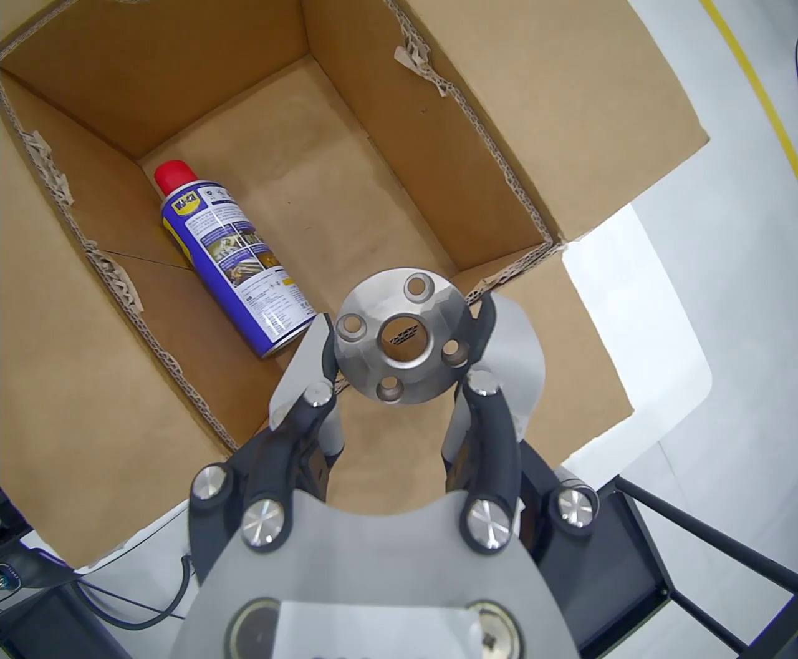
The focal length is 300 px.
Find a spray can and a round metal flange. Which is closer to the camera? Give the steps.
Spray can: pixel (232, 262), depth ≈ 24.6 cm
Round metal flange: pixel (431, 381), depth ≈ 11.3 cm
Compare the depths: 11.3 < 24.6
Closer to the camera: round metal flange
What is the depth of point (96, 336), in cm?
15.2
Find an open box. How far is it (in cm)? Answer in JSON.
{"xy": [186, 63], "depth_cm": 23.9}
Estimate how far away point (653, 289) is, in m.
0.36
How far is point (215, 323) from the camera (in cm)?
24.1
